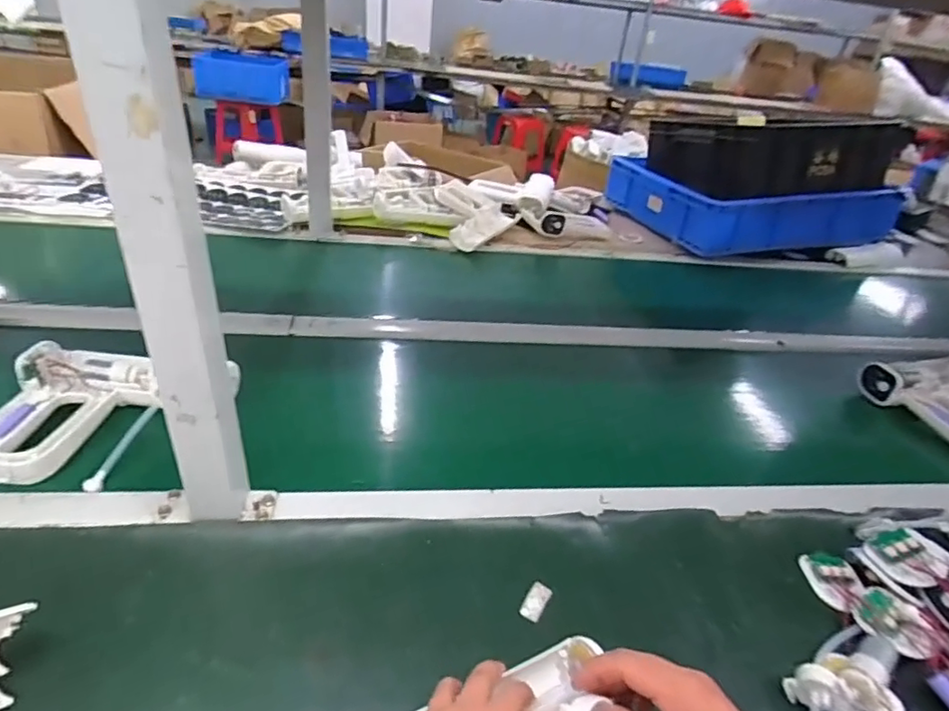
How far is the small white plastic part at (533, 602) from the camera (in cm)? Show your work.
Edges: (544, 585), (526, 619)
True size ~ 3.3 cm
Size in pixels = sqrt((544 - 526)**2 + (619 - 585)**2) = 38 px
Focal length ~ 570 px
Depth = focal length * true size / size in pixels = 570 * 3.3 / 38 = 49.5 cm
